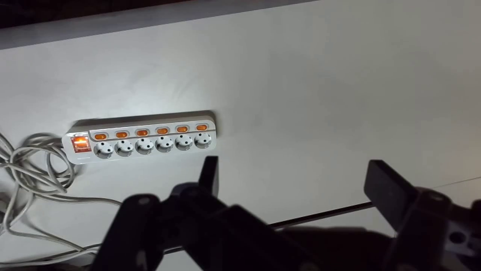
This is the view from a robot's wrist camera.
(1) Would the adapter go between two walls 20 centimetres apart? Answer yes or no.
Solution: yes
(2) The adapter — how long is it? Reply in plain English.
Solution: Looks like 31.7 centimetres.
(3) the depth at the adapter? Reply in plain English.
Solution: Maybe 59.2 centimetres.
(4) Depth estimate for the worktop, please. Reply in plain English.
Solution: Roughly 66.6 centimetres from the viewpoint.
